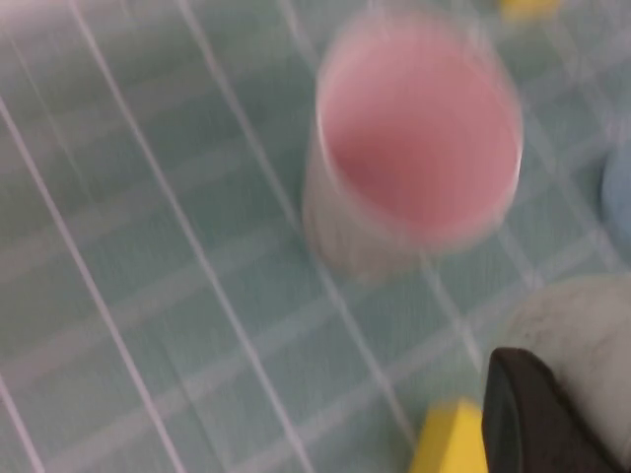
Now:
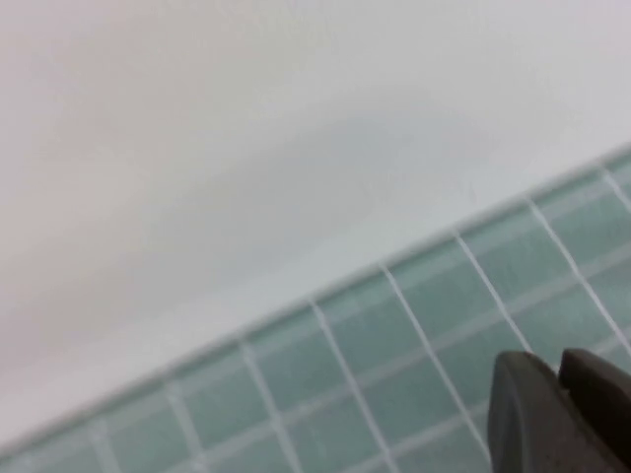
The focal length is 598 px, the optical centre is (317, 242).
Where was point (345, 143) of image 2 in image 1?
out of view
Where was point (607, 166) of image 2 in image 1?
out of view
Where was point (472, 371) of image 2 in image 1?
[275, 133]
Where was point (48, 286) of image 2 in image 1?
out of view
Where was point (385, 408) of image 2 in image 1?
[179, 168]
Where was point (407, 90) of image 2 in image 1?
out of view
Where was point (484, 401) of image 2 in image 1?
[286, 162]
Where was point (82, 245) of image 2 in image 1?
out of view
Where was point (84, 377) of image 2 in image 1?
out of view
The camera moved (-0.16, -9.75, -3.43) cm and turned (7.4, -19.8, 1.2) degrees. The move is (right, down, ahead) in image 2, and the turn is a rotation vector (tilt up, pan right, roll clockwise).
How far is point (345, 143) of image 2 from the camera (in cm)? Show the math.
Same point in image 1: out of view, so can't triangulate
Depth by eye ≈ 30.8 cm
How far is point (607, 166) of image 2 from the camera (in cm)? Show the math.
Same point in image 1: out of view, so can't triangulate
Depth by eye ≈ 41.7 cm
